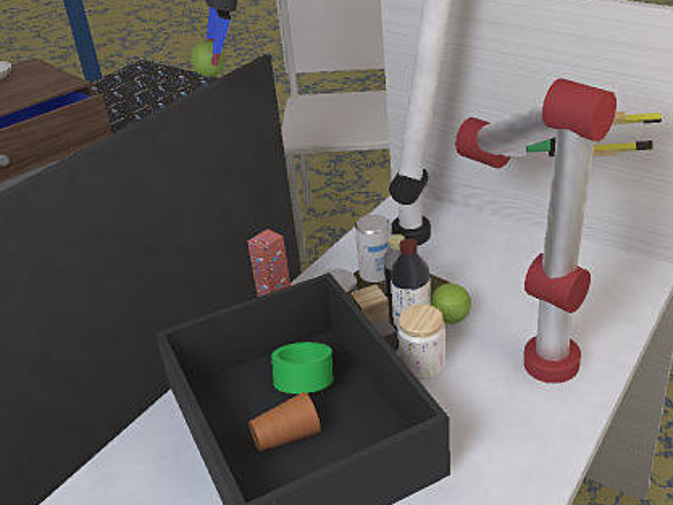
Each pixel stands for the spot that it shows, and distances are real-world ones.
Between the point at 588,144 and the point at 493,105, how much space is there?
525 mm

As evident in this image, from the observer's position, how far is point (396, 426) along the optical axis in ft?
4.179

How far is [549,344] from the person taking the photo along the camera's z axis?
1.290 m

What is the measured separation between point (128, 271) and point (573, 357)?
0.924 metres

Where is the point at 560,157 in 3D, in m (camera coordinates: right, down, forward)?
(0.319, -0.135, 1.121)

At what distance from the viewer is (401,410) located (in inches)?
49.87

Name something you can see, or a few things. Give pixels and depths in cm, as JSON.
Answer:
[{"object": "cube", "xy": [372, 302], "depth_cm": 145.7}, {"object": "jar", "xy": [422, 339], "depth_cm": 130.8}, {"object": "bottle", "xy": [409, 279], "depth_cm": 137.3}, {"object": "cup", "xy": [286, 423], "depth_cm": 123.2}]

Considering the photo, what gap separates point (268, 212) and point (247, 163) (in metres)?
0.165

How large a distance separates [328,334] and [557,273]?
451 millimetres

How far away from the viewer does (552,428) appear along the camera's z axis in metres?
1.237

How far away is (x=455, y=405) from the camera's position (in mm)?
1300

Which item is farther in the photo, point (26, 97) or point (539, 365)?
point (26, 97)

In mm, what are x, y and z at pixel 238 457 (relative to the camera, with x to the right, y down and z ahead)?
(-144, 307, 1262)

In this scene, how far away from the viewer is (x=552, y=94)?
1.089m

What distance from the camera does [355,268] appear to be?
5.363ft

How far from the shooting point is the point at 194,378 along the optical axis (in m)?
1.403
